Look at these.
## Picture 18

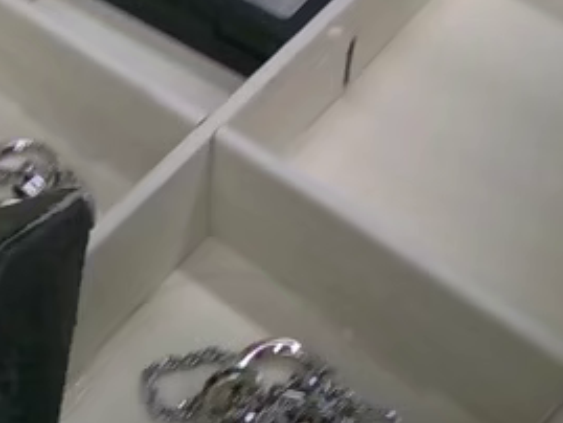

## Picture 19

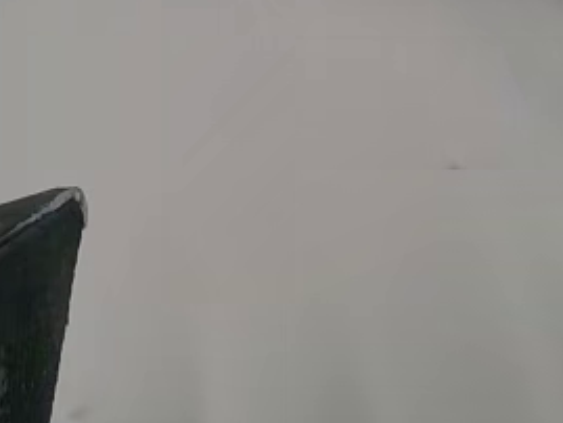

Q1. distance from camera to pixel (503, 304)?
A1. It's roughly 179 mm from the lens.

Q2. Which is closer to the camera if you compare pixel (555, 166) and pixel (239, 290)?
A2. Pretty sure it's pixel (239, 290).

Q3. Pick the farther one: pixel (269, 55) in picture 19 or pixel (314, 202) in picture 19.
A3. Pixel (269, 55) in picture 19 is the more distant one.

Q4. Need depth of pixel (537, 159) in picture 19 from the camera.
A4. About 211 mm from the camera.

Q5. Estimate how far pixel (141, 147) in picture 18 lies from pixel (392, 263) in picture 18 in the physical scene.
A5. Around 58 mm, point to point.

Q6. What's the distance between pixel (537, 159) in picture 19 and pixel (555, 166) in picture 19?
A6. My estimate is 5 mm.

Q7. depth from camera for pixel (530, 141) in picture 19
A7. Around 216 mm.

